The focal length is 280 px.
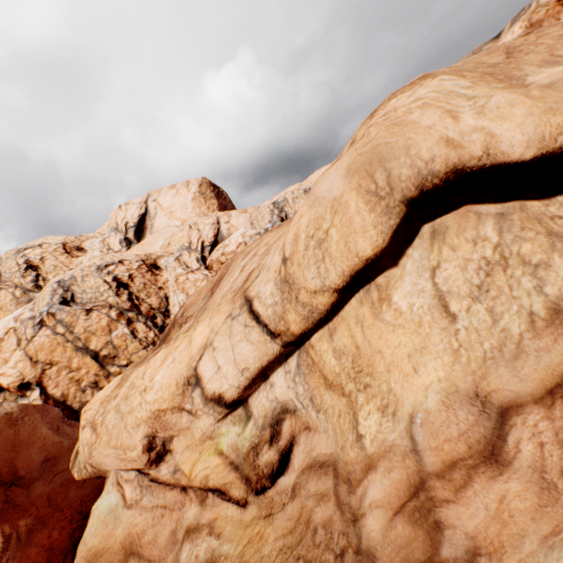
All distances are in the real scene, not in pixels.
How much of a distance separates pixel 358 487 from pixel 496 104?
818 centimetres

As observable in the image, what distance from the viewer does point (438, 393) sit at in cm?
528

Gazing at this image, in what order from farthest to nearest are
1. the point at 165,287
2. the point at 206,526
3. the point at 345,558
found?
the point at 165,287 > the point at 206,526 > the point at 345,558

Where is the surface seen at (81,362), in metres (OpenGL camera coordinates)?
(-21.56, -8.77, -30.33)

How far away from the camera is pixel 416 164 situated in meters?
5.83

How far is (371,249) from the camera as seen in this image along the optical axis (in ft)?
19.5

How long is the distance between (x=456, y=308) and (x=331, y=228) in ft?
9.78

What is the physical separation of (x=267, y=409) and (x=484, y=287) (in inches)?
217

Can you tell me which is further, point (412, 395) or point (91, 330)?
point (91, 330)

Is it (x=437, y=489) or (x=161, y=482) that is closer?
(x=437, y=489)

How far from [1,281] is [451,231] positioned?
299ft

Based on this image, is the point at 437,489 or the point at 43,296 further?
the point at 43,296

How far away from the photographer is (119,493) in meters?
9.00

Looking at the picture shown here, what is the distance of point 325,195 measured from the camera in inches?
265

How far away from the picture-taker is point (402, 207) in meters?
5.88

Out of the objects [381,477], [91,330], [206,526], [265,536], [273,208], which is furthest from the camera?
[273,208]

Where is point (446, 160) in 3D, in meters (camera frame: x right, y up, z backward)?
(3.37, 2.47, -5.75)

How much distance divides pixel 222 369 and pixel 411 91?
8.19 meters

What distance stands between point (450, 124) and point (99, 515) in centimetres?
1443

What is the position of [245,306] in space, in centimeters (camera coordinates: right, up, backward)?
(-95, -67, -752)

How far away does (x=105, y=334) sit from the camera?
3095 centimetres

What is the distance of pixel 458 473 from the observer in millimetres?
4703

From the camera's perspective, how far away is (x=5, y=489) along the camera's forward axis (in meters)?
11.2
